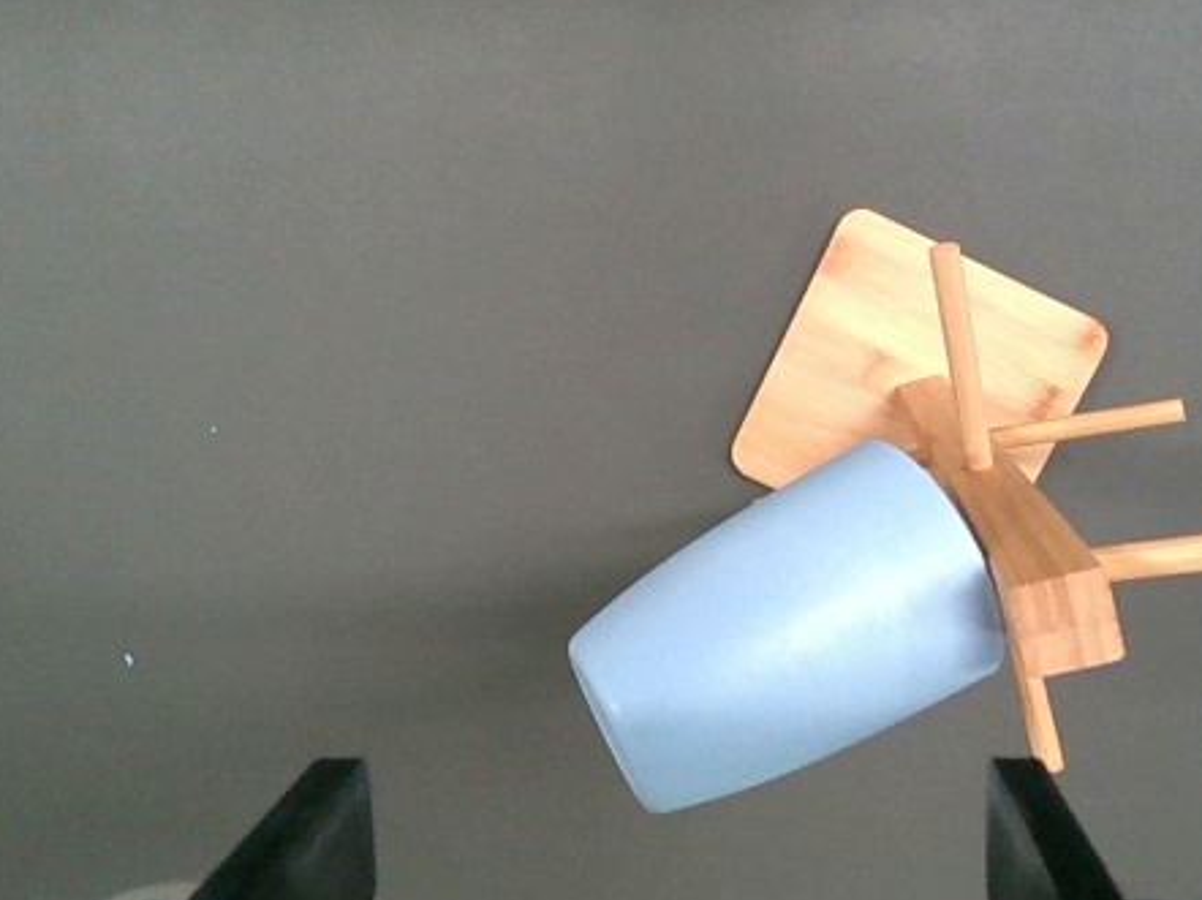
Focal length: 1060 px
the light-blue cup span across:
7.0 centimeters
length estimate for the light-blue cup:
11.1 centimeters
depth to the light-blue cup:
27.8 centimeters
